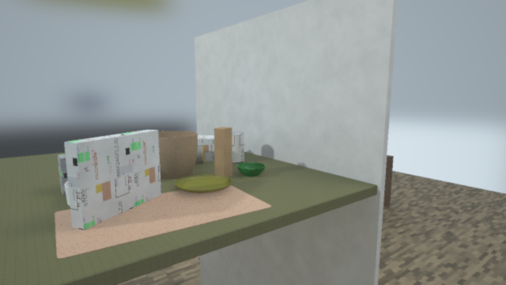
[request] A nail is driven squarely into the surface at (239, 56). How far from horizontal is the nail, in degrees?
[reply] 0
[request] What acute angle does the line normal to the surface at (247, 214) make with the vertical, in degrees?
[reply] 2
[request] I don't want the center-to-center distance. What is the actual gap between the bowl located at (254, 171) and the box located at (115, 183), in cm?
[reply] 25
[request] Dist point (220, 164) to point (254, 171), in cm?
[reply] 10
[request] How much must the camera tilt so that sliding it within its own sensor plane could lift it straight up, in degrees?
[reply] 9
